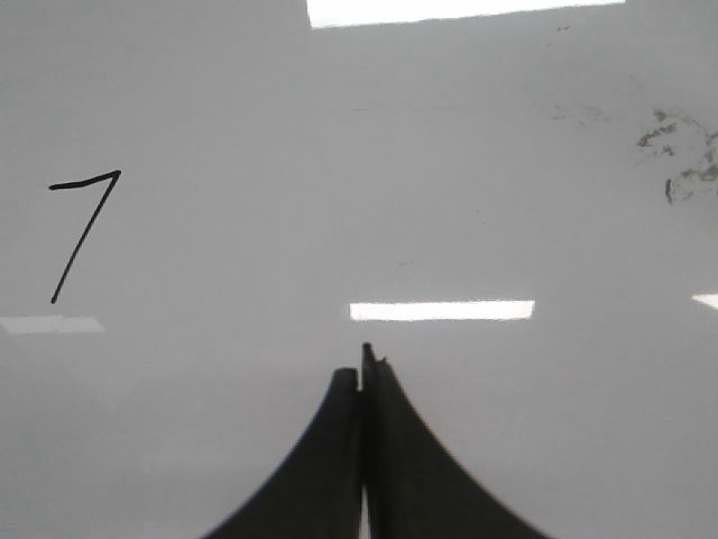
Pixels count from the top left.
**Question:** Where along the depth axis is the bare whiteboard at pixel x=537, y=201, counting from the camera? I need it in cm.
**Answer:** 33.0 centimeters

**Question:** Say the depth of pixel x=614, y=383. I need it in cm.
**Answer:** 31.0 centimeters

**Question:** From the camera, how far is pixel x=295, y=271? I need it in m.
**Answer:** 0.337 meters

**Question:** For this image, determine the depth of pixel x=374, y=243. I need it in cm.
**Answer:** 33.4 centimeters

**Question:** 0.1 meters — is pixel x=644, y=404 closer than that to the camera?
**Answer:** no

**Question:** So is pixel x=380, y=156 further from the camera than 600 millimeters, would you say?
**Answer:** no

